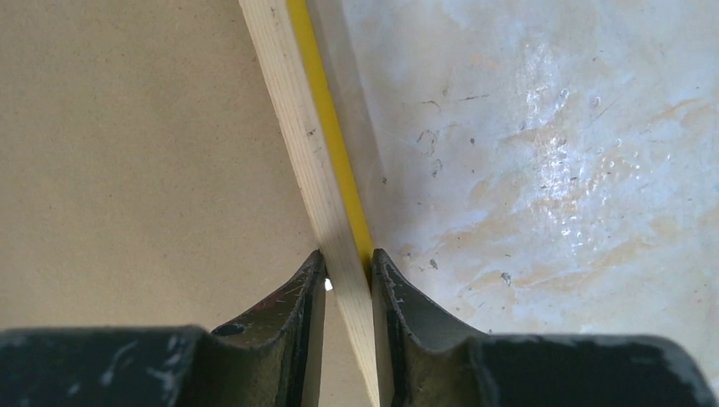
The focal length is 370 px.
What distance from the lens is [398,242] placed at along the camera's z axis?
0.154 metres

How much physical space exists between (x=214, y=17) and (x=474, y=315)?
158mm

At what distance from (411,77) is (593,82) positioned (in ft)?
0.195

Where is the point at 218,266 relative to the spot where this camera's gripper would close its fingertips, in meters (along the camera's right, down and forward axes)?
(-0.063, 0.008, 0.024)

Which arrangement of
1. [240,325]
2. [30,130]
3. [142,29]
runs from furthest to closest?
[30,130] → [142,29] → [240,325]

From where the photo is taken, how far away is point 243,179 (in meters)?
0.154

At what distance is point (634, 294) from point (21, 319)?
0.319 metres

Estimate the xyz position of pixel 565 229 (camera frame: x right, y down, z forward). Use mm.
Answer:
(78, 9, 138)

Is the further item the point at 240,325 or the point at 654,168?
the point at 654,168

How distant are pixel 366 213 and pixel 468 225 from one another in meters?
0.041

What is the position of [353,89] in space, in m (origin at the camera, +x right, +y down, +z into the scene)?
(-0.002, -0.043, 0.134)

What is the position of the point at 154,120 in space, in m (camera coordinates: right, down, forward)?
(-0.085, -0.035, 0.151)

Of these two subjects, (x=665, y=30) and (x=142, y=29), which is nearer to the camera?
(x=665, y=30)

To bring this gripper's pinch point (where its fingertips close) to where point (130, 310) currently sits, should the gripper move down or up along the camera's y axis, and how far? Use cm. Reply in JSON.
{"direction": "down", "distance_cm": 3.6}

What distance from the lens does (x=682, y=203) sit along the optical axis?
0.127 m

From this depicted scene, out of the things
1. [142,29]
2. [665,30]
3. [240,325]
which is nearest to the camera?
[240,325]

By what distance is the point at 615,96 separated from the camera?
11.9cm

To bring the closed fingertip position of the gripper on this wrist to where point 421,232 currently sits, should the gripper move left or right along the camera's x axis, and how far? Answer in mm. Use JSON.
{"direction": "right", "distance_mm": 29}

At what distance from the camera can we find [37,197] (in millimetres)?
179

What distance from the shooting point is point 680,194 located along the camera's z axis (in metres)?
0.126

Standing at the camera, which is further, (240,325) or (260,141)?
(260,141)

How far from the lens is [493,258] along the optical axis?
14.8 cm

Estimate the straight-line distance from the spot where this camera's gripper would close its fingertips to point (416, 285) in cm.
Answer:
3.4

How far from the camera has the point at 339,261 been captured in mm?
140

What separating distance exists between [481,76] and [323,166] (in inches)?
2.46

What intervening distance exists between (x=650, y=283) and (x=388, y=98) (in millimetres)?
123

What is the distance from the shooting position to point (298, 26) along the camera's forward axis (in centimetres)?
12.2
